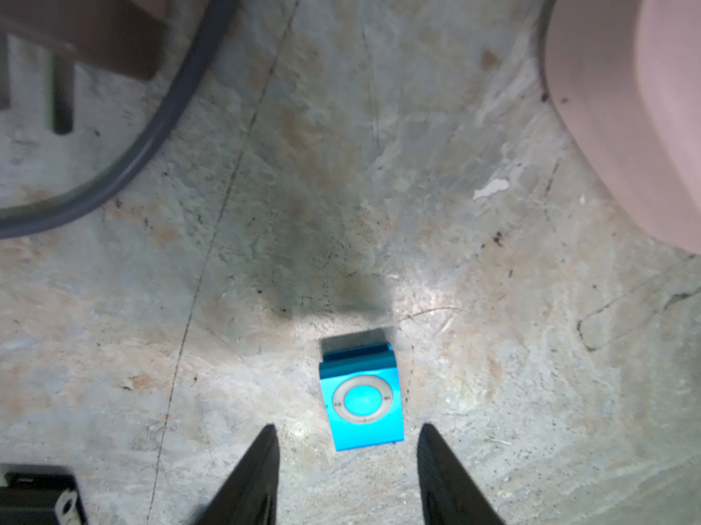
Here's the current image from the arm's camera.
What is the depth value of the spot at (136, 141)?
8.1 centimetres

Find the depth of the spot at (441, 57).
8.2 centimetres

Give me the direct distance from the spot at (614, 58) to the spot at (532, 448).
15.4 centimetres

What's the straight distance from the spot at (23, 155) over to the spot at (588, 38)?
14.7 centimetres

